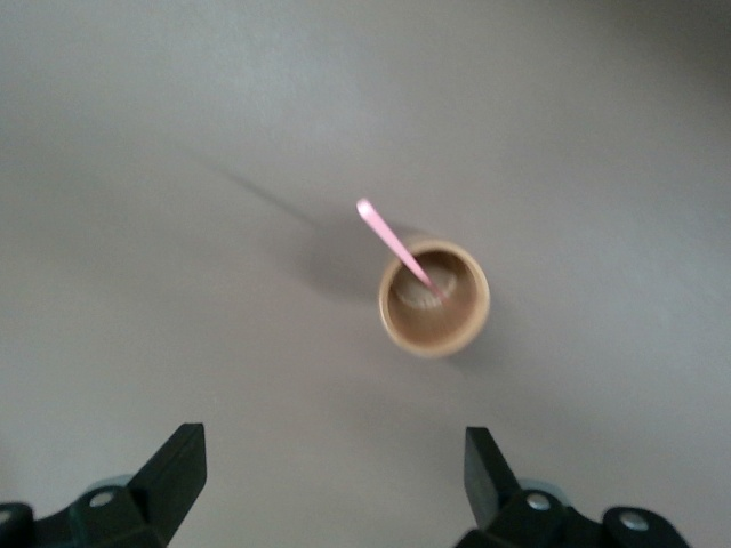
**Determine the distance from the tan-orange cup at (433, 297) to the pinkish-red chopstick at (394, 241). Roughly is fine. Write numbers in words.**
thirteen centimetres

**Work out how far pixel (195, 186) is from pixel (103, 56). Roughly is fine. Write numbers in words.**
fifteen centimetres

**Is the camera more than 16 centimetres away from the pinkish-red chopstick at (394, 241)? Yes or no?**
yes

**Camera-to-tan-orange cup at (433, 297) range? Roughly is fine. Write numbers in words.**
forty-three centimetres

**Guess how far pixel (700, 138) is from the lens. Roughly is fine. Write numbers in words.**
forty-one centimetres

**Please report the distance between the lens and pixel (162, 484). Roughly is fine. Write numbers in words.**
twelve centimetres

